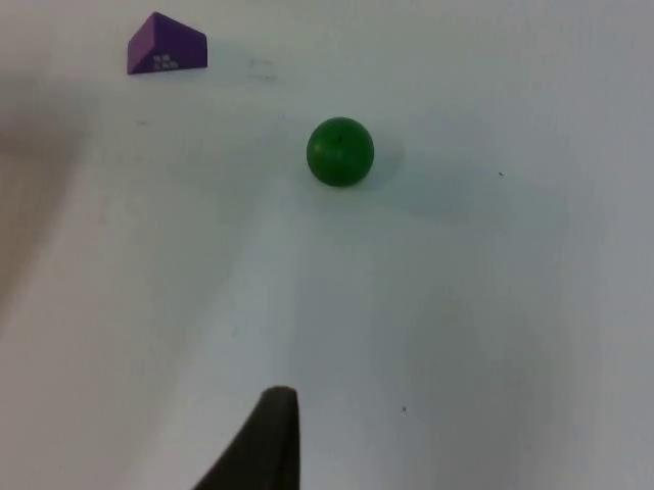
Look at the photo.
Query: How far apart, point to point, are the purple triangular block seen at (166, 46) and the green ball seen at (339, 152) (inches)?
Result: ~6.1 in
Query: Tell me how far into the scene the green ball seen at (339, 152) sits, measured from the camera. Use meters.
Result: ~0.388 m
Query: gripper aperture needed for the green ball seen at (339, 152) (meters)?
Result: ~0.043 m
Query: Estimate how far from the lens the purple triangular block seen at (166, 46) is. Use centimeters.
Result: ~44.0 cm
